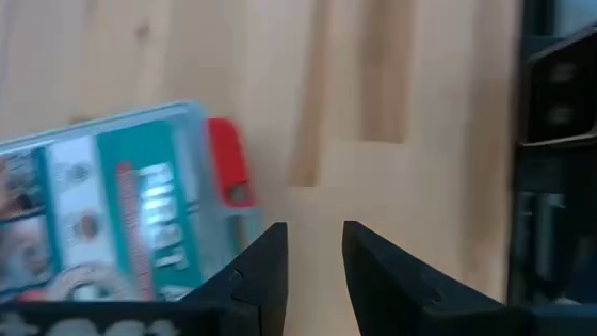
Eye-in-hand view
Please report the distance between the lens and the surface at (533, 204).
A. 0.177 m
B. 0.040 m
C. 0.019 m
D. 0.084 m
A.
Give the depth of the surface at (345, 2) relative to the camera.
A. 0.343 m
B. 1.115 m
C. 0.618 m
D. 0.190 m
D.
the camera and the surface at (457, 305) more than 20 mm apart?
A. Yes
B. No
A.
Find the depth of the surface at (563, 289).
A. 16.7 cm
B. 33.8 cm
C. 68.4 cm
A.
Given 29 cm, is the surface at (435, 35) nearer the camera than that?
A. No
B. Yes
B.
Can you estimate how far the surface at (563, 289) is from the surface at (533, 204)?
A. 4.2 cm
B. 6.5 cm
A.
